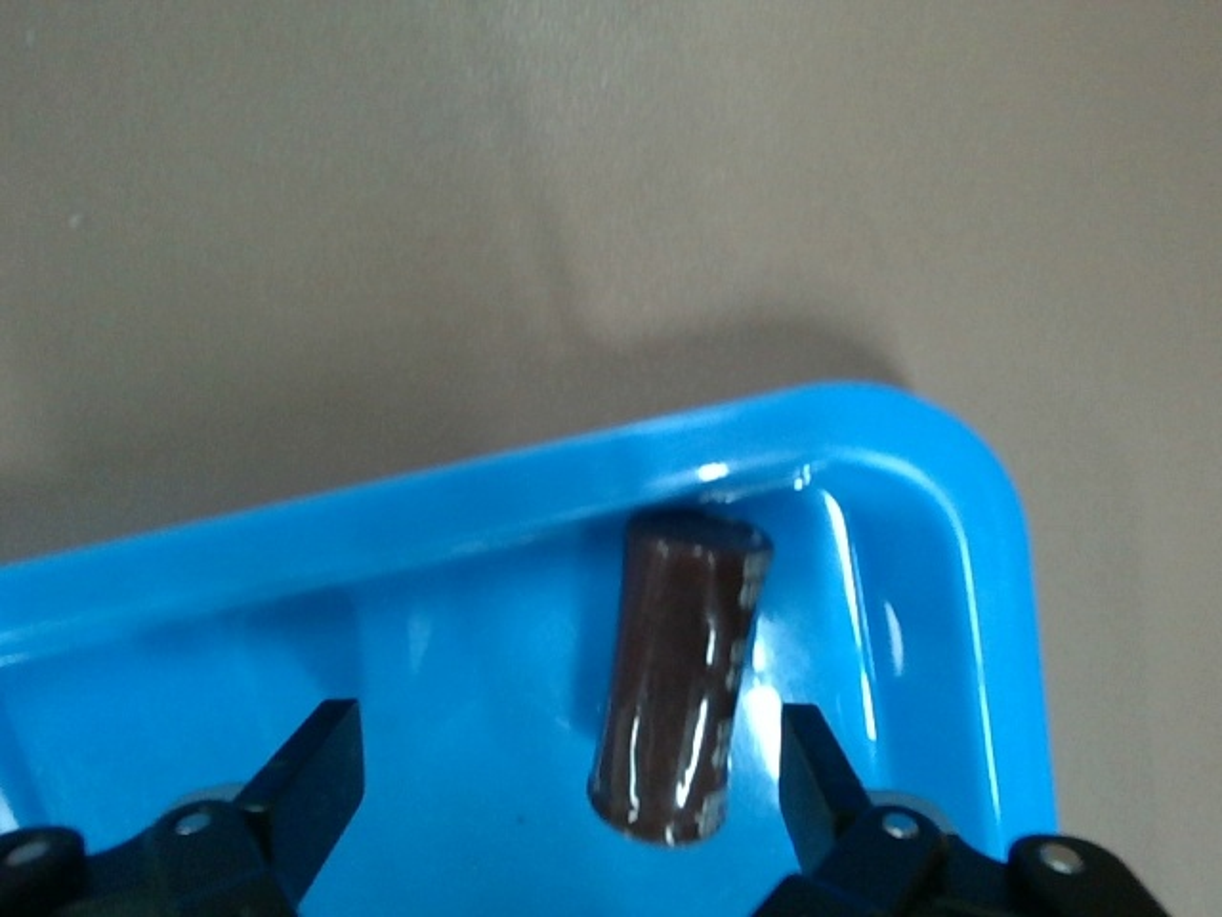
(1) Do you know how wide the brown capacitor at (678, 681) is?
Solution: 24 millimetres
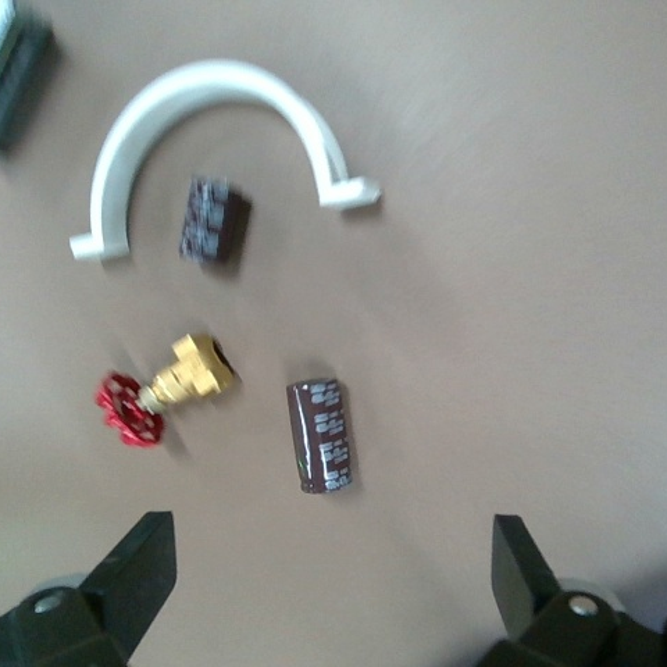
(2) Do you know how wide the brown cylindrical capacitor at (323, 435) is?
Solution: 33 millimetres
